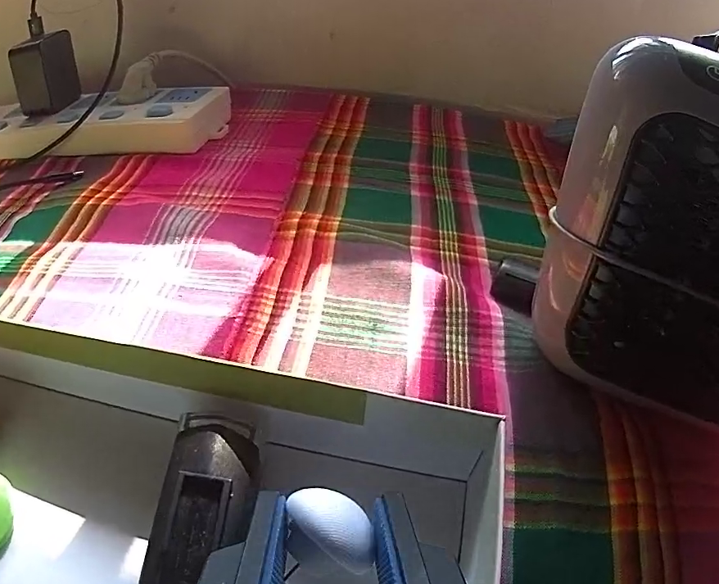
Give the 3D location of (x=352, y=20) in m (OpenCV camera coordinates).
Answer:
(-0.002, -0.233, 0.386)

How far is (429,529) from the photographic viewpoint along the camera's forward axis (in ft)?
0.441

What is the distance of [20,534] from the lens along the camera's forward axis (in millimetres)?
119

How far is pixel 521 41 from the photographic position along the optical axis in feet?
1.226

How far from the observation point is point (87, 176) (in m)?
0.294

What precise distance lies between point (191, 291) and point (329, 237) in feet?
0.239

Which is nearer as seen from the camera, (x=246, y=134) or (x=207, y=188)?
(x=207, y=188)

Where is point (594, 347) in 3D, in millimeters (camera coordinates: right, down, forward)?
(83, 17, 164)

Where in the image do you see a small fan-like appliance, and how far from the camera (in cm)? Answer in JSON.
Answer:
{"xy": [706, 225], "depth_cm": 12.4}

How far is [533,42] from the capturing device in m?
0.372

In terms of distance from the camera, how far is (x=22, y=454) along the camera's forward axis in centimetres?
14.0

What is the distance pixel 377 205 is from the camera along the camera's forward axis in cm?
27.8

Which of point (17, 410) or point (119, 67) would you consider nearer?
point (17, 410)

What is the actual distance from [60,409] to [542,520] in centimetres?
17.2

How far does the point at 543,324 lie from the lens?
0.180 metres

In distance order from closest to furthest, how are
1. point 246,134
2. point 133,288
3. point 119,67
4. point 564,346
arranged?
point 564,346 → point 133,288 → point 246,134 → point 119,67

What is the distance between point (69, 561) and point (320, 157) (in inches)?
10.66

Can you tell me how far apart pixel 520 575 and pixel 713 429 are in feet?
0.351
